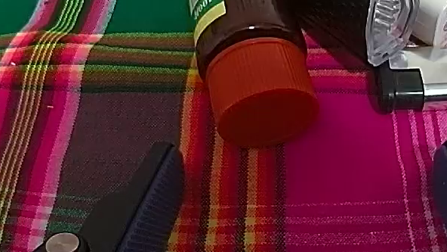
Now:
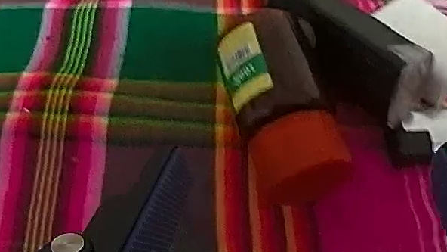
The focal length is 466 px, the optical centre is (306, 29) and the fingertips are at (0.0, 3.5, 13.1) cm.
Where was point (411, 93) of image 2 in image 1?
[395, 26]
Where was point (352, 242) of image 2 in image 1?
[323, 190]
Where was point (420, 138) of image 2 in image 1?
[408, 77]
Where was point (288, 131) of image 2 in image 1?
[239, 59]
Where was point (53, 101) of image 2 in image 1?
[38, 53]
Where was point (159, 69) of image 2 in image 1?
[144, 22]
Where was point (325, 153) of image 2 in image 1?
[280, 82]
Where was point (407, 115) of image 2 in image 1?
[394, 53]
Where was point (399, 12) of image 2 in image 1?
out of view
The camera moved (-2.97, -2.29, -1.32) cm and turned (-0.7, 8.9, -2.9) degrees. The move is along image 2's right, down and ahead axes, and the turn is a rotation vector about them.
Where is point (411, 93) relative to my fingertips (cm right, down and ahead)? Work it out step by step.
Match in image 1: (395, 26)
Lens distortion: small
Without the rotation = (395, 26) rotated by (0.7, -8.9, 2.9) degrees = (322, 23)
Disparity in x = 322 − 411 = -89 px
Pixels from centre = 322 − 306 = 16 px
Depth = (focal length × move right − pixels from centre × move ahead) ÷ disparity = (466 × (-2.97) − 16 × (-1.32)) ÷ (-89) = (-1384.02 − (-21.12)) ÷ (-89) = -1362.9 ÷ (-89) = 15.3 cm
Right of the camera = (x − centre x) × depth ÷ focal length = (411 − 306) × 15.3 ÷ 466 = 3.4 cm
Down from the camera = (y − centre y) × depth ÷ focal length = (93 − 29) × 15.3 ÷ 466 = 2.1 cm
From the fingertips = (right, down, depth) − fingertips = (3.4, 2.1, 15.3) − (0.0, 3.5, 13.1) = (3.4, -1.4, 2.2) cm
Between the fingers? no
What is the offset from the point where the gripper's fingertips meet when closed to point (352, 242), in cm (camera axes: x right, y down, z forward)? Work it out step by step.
Match in image 1: (323, 190)
Lens distortion: noticeable, but triangulation still works here
Without the rotation = (323, 190) rotated by (0.7, -8.9, 2.9) degrees = (242, 184)
Disparity in x = 242 − 352 = -110 px
Pixels from centre = 242 − 306 = -64 px
Depth = (focal length × move right − pixels from centre × move ahead) ÷ disparity = (466 × (-2.97) − (-64) × (-1.32)) ÷ (-110) = (-1384.02 − 84.48) ÷ (-110) = -1468.5 ÷ (-110) = 13.3 cm
Right of the camera ≈ 1.4 cm
Down from the camera ≈ 6.5 cm
From the fingertips = (right, down, depth) − fingertips = (1.4, 6.5, 13.3) − (0.0, 3.5, 13.1) = (1.4, 3.0, 0.2) cm
Between the fingers? no
